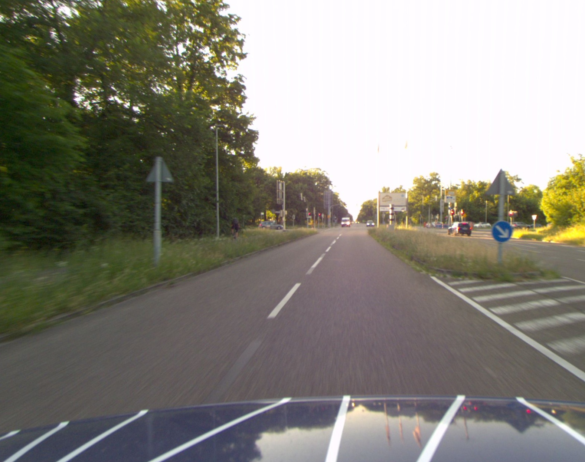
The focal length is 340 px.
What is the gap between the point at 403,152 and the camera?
3617 centimetres

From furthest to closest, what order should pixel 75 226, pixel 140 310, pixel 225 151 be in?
pixel 225 151 → pixel 75 226 → pixel 140 310

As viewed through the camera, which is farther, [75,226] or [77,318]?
[75,226]

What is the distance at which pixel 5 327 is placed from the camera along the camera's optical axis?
5752 millimetres

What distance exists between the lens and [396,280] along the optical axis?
922 cm

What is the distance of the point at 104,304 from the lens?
24.6 ft

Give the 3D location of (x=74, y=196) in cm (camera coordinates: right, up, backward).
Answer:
(-759, 123, -1360)

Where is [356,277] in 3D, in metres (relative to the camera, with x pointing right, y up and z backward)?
(1.97, -1.37, -9.82)

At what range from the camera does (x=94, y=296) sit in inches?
291

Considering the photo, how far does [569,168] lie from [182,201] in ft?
157

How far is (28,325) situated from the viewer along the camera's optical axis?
604 cm

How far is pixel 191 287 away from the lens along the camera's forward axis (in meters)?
9.78

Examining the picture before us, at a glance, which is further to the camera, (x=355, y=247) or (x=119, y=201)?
(x=355, y=247)

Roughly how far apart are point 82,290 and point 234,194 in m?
27.1

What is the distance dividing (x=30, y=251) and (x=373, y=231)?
2463 cm

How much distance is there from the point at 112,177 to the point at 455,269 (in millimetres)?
14294

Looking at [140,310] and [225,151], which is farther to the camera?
[225,151]

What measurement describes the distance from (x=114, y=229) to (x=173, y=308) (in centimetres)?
818

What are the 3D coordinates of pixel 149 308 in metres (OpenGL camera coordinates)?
(-2.80, -1.58, -7.49)

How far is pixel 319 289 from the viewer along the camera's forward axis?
835 cm

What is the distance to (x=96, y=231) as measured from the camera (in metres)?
14.3

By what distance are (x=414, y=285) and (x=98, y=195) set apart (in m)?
12.4

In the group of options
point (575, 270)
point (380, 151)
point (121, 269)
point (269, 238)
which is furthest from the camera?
point (380, 151)
